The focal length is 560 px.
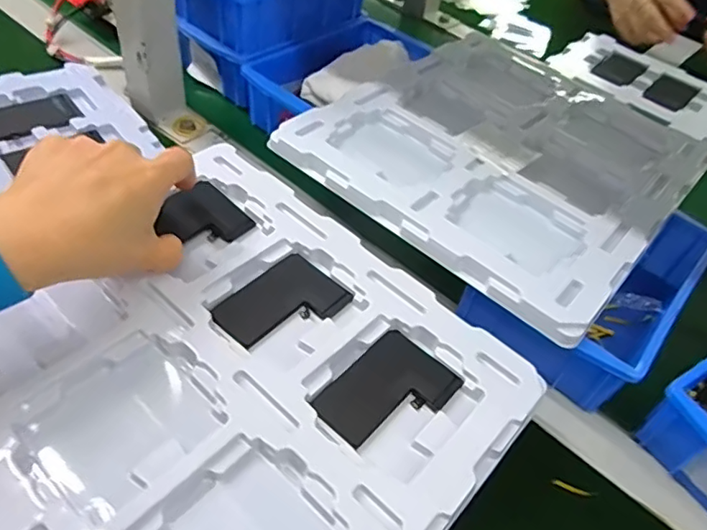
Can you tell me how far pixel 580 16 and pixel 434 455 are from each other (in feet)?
3.057

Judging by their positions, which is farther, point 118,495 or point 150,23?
point 150,23

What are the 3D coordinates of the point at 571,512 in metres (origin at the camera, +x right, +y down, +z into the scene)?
(0.137, 0.156, 0.352)

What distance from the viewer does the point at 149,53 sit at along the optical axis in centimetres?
50.8

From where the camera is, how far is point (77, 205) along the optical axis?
28.7 cm

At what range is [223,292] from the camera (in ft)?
1.206

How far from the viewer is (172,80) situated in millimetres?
541

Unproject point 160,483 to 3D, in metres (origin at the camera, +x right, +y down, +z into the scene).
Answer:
(-0.096, 0.109, 0.277)

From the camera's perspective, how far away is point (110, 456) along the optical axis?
28.7 centimetres

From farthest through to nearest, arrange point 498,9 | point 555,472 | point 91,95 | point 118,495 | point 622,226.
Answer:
point 498,9, point 91,95, point 622,226, point 555,472, point 118,495

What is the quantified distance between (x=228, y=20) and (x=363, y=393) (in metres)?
0.403

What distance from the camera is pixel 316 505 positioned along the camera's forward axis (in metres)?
0.288

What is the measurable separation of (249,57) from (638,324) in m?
0.433

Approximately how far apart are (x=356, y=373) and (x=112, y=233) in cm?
16.3

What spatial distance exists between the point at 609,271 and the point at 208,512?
0.301m

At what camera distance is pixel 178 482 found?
278 millimetres

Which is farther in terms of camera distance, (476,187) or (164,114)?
(164,114)

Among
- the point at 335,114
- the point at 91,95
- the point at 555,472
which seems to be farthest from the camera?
the point at 91,95

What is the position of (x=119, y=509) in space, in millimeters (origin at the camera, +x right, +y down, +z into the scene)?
(-113, 118, 268)

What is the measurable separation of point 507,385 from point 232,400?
0.546 ft

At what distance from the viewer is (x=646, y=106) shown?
0.684 meters

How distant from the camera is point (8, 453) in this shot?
0.278m

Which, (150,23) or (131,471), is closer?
(131,471)
